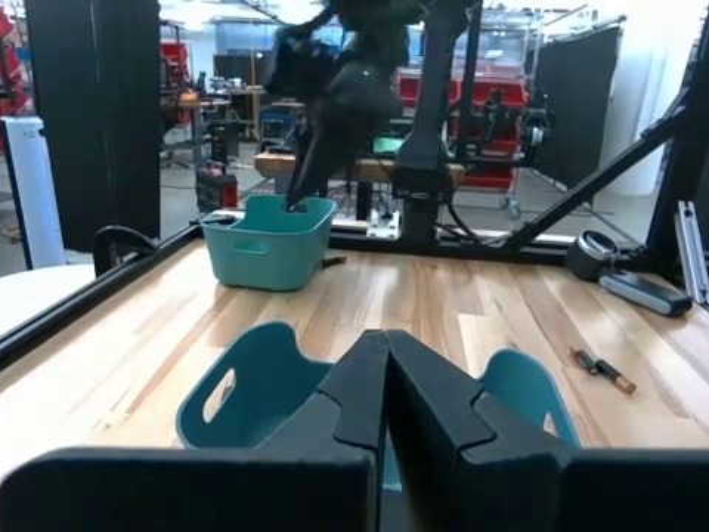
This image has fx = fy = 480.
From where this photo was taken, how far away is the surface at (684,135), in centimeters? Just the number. 66.8
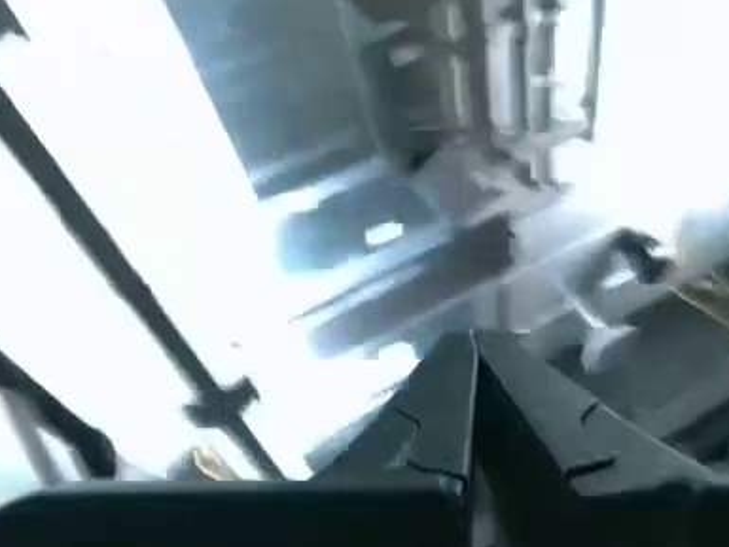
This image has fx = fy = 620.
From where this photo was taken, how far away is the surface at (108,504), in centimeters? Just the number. 3.6
